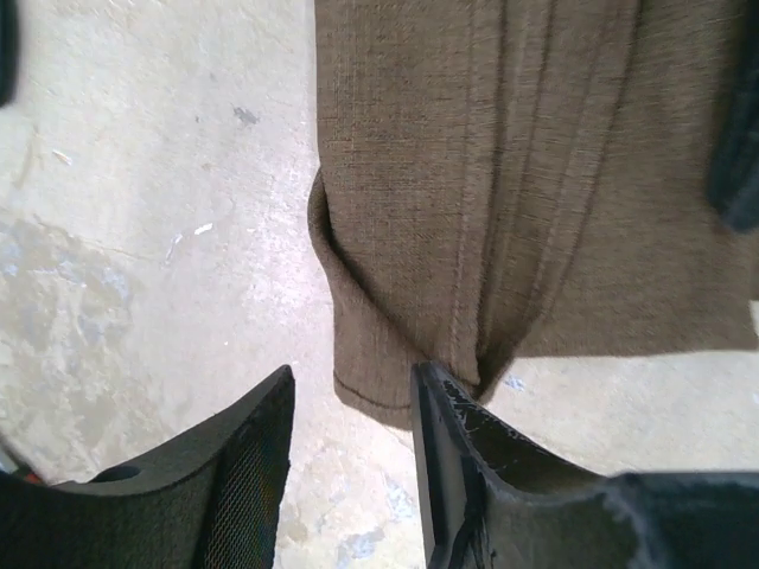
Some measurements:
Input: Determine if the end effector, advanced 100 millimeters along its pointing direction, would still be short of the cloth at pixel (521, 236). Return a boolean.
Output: false
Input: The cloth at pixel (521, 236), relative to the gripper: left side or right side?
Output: right
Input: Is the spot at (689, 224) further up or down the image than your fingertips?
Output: up
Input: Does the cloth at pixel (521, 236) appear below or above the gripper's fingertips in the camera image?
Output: above
